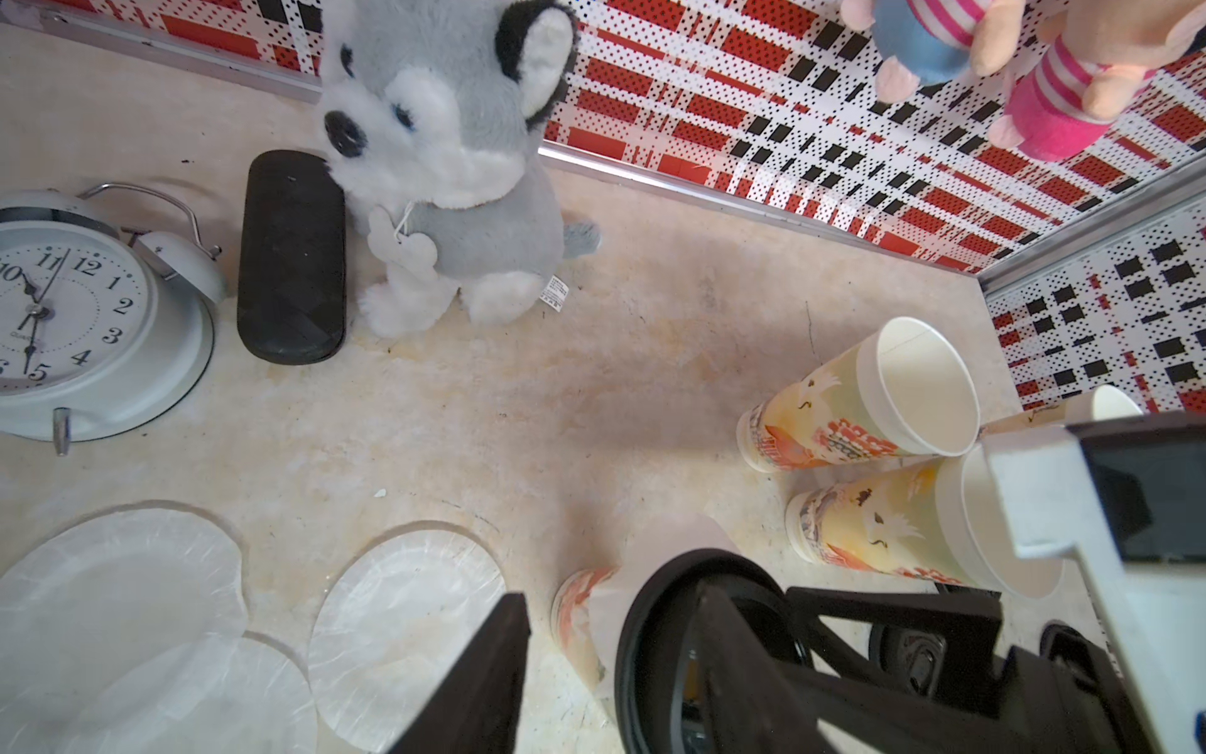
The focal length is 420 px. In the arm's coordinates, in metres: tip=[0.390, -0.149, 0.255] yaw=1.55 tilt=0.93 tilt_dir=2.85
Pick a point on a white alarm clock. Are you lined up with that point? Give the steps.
White alarm clock: pixel (107, 323)
Spot straight below the gripper: (495, 583)
Gap right in the image ≈ -0.231 m
Gap up in the image ≈ 0.126 m
Image right, in the arm's axes = (cos(yaw), sin(yaw)) = (cos(1.55), sin(1.55)) = (0.021, 1.000)
Image up, in the arm's axes = (-sin(yaw), cos(yaw)) = (-1.000, 0.021)
Move = gap right · image right + gap up · image up = -0.231 · (0.021, 1.000) + 0.126 · (-1.000, 0.021) = (-0.131, -0.228) m
Goal = tip + move = (0.390, -0.149) + (-0.131, -0.228) = (0.259, -0.377) m
Length of the move = √((-0.131)² + (-0.228)²) = 0.263 m
Lined up (within 0.02 m)? 0.263 ≥ 0.02, so no
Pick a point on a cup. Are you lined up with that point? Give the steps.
Cup: pixel (864, 401)
Spot straight below the gripper: (495, 583)
Gap right in the image ≈ 0.206 m
Gap up in the image ≈ 0.100 m
Image right, in the arm's axes = (cos(yaw), sin(yaw)) = (cos(1.55), sin(1.55)) = (0.021, 1.000)
Image up, in the arm's axes = (-sin(yaw), cos(yaw)) = (-1.000, 0.021)
Move = gap right · image right + gap up · image up = 0.206 · (0.021, 1.000) + 0.100 · (-1.000, 0.021) = (-0.096, 0.208) m
Goal = tip + move = (0.390, -0.149) + (-0.096, 0.208) = (0.294, 0.059) m
Length of the move = √((-0.096)² + 0.208²) = 0.229 m
Lined up (within 0.02 m)? 0.229 ≥ 0.02, so no
